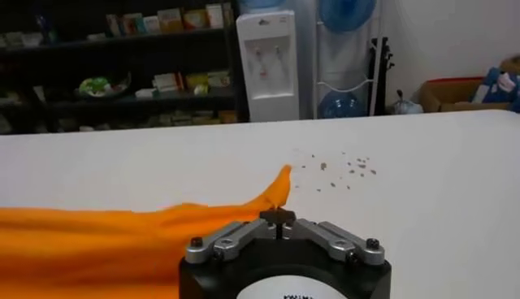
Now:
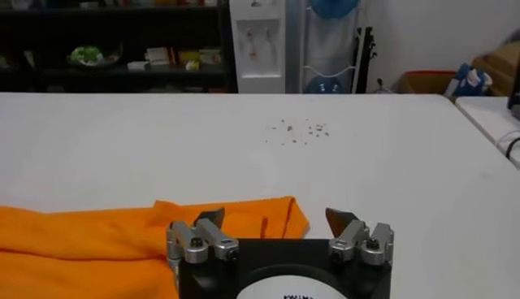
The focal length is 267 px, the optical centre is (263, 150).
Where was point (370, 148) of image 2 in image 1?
[439, 190]
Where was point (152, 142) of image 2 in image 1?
[151, 193]
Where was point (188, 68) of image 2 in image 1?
[196, 93]
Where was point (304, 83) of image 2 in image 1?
[318, 100]
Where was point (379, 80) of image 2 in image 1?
[398, 91]
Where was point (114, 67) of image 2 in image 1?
[123, 95]
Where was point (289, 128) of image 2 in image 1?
[323, 166]
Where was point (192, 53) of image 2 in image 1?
[201, 76]
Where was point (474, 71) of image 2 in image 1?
[505, 75]
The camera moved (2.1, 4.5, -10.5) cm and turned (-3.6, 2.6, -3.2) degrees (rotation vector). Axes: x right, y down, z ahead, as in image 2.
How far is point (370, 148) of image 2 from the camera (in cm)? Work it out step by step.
Match in image 1: (439, 190)
Lens distortion: small
With the camera's turn undone = (439, 190) rotated by (3.6, -2.6, 3.2) degrees = (419, 181)
Disparity in x = 419 − 370 = 49 px
Pixels from centre = 419 − 263 = 156 px
Depth = (focal length × move right − pixels from centre × move ahead) / disparity = (267 × 2.1 − 156 × (-10.5)) / 49 = (560.7 − (-1638)) / 49 = 2198.7 / 49 = 44.9 cm
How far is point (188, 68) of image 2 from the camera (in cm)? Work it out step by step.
Match in image 1: (196, 93)
Lens distortion: small
With the camera's turn undone = (196, 93) rotated by (3.6, -2.6, 3.2) degrees = (186, 70)
Disparity in x = 186 − 188 = -2 px, too small to triangulate
Estimated depth ≈ 175.1 cm
